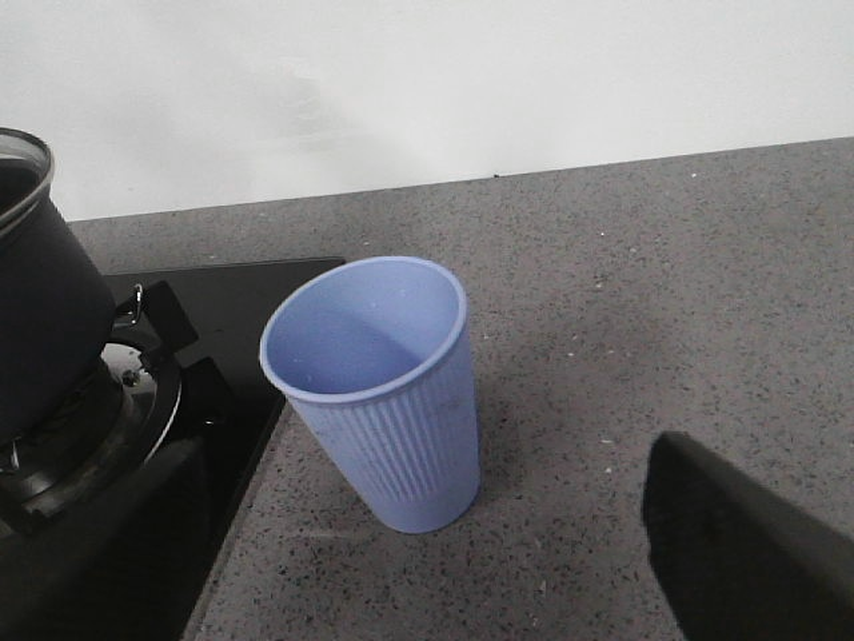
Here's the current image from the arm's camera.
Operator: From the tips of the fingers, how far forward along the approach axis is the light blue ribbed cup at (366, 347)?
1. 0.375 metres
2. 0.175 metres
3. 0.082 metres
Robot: 2.
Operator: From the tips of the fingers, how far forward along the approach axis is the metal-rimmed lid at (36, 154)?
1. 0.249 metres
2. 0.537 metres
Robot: 1.
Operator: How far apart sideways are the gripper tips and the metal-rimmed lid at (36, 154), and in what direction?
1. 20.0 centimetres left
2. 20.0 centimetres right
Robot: 1.
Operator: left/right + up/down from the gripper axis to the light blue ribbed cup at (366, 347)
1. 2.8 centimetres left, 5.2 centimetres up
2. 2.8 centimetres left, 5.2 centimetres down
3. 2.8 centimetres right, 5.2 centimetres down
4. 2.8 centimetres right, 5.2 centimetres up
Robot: 2.
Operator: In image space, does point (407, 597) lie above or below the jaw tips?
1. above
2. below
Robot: 2.
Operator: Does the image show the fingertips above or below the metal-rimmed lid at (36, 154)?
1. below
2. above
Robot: 1.
